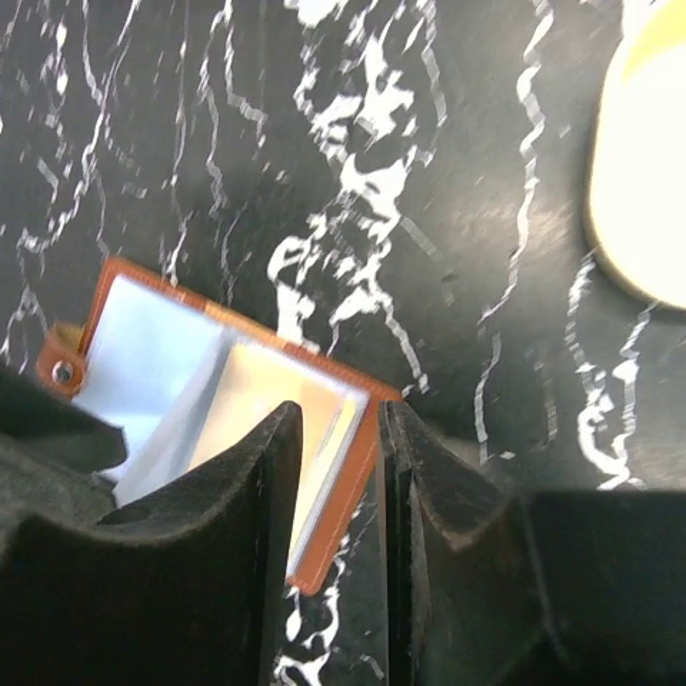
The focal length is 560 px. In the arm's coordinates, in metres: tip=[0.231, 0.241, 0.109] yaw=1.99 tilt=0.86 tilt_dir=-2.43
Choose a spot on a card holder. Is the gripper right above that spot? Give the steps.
Card holder: at (169, 365)
Where the gripper would land: (413, 374)
Error right in the picture ≈ -0.112 m
Error up in the picture ≈ 0.002 m
Picture right, in the arm's axes = (cos(yaw), sin(yaw)) = (cos(1.99), sin(1.99)) = (-0.407, 0.913)
Picture up, in the arm's axes = (-sin(yaw), cos(yaw)) = (-0.913, -0.407)
Move = error right · picture right + error up · picture up = -0.112 · (-0.407, 0.913) + 0.002 · (-0.913, -0.407) = (0.044, -0.103) m
New position = tip + move = (0.231, 0.241) + (0.044, -0.103) = (0.275, 0.138) m
Length of the move = √(0.044² + (-0.103)²) = 0.112 m
Lined up (within 0.02 m)? 0.112 ≥ 0.02, so no
